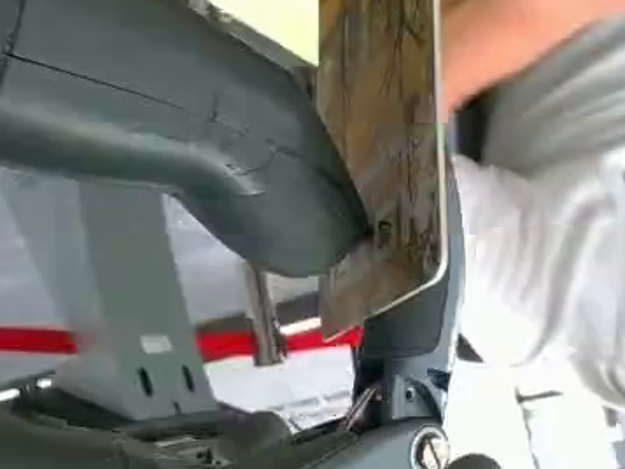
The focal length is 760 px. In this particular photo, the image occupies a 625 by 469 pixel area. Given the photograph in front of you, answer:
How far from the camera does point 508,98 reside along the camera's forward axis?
0.865 metres

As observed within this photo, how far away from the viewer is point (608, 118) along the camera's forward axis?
2.613 ft

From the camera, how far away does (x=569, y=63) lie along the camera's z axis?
828 mm

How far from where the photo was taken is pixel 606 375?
0.737 meters

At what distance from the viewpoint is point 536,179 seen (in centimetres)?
76.8

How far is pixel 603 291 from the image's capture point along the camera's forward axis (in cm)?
72.9
